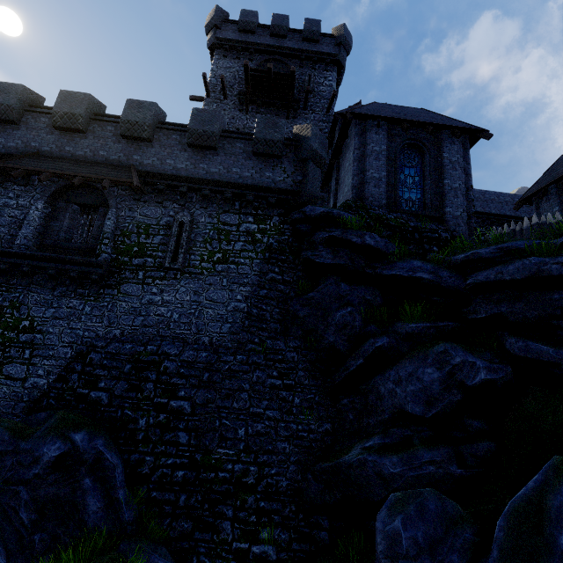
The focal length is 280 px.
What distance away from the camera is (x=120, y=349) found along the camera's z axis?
10.8 m

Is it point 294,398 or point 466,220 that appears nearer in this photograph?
point 294,398

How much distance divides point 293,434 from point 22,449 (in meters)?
7.95

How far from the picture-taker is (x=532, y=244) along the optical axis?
8414 mm

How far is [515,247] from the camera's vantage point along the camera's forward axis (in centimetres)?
881

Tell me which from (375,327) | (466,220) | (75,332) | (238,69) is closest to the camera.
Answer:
(375,327)

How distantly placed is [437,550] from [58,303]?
13.8 meters

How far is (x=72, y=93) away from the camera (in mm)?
12766

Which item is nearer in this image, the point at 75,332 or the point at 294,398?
the point at 294,398

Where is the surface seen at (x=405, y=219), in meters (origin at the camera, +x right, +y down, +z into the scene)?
(5.56, -2.79, 12.66)

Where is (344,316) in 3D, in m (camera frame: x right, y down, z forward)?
(2.31, 1.28, 10.36)

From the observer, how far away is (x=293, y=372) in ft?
35.0

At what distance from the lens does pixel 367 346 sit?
31.6 ft

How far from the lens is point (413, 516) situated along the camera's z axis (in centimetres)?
462

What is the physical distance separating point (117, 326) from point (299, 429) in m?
8.08

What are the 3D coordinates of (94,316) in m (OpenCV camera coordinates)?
(-7.51, 1.40, 11.30)

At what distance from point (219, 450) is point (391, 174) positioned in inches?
546

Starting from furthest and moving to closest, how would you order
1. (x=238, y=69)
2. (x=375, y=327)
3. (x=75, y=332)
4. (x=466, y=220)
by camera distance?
(x=238, y=69) → (x=466, y=220) → (x=75, y=332) → (x=375, y=327)

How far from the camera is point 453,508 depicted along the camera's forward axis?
4.85 m

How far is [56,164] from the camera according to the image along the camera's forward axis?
1202 cm

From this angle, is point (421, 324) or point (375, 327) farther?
point (375, 327)

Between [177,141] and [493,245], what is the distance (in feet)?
44.3

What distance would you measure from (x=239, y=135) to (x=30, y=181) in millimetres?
9605
